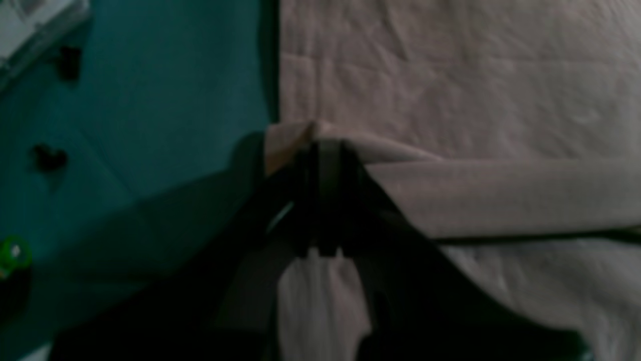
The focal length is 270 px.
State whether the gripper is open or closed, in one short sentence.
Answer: The gripper looks closed or nearly closed.
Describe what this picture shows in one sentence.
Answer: A dark gripper reaches down to a wrinkled greyish-beige cloth with a fold across it, lying on a dark teal surface with a few small objects at the left edge.
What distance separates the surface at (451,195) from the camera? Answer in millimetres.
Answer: approximately 124 mm
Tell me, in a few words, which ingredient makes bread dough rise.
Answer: Yeast
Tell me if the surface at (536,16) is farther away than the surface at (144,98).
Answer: yes
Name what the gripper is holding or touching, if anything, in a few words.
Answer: A greyish-beige cloth
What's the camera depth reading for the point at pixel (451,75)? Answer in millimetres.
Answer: approximately 144 mm
